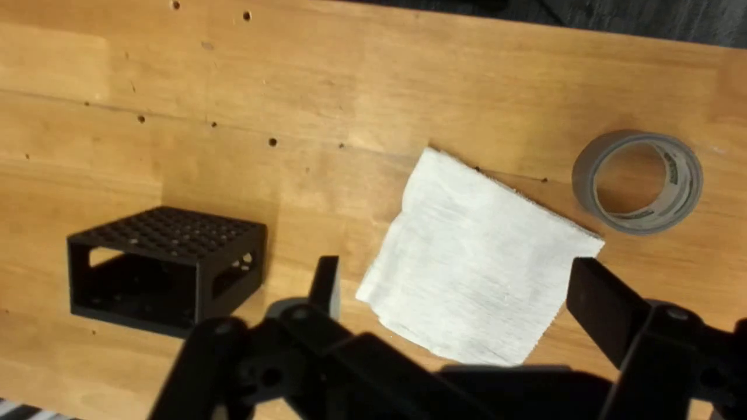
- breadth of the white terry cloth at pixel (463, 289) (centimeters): 19.7
